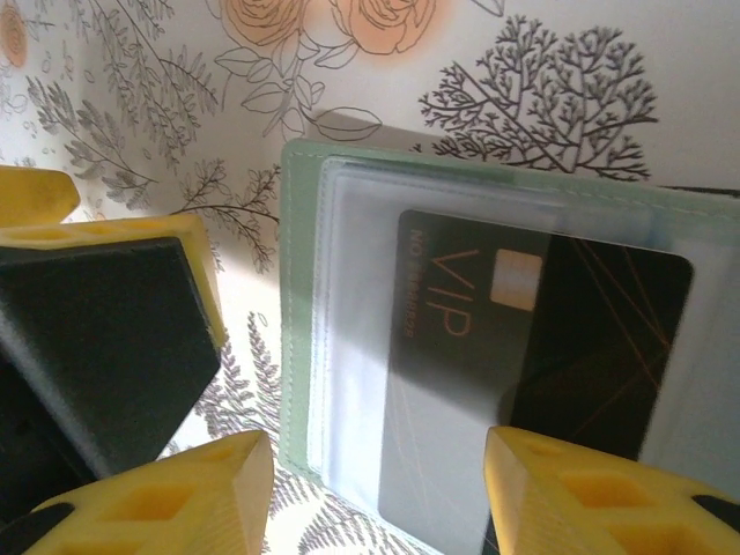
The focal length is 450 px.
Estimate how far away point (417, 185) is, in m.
0.098
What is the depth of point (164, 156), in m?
0.163
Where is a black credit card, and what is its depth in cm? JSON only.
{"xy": [540, 332], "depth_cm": 8.8}
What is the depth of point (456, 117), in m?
0.097
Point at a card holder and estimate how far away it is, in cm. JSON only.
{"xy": [464, 300], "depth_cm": 9.6}
